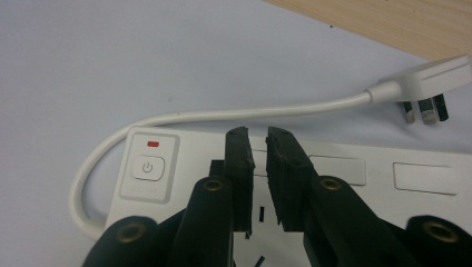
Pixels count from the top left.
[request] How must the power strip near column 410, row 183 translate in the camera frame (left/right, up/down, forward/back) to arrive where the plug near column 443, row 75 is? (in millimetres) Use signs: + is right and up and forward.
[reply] +22, +57, +5
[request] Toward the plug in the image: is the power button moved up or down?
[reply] up
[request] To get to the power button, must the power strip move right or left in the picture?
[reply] left
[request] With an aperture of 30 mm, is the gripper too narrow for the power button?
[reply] No.
